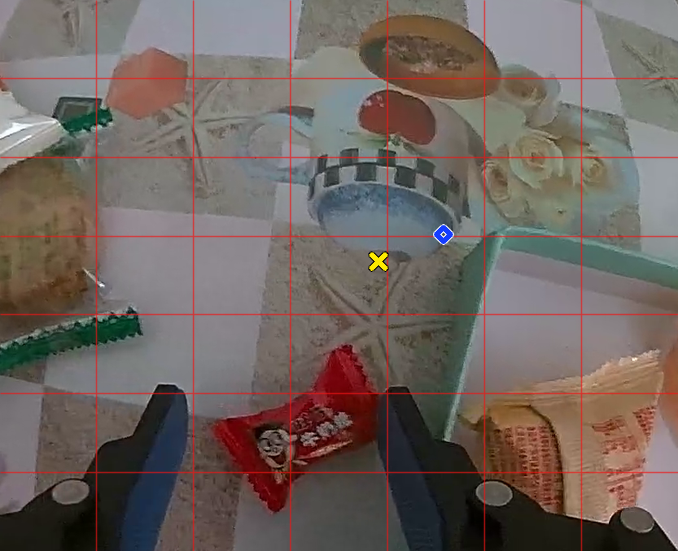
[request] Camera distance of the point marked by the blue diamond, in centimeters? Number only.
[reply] 15.6
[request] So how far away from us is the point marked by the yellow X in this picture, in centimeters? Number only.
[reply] 15.3
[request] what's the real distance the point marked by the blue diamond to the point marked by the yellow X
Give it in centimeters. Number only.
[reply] 2.3
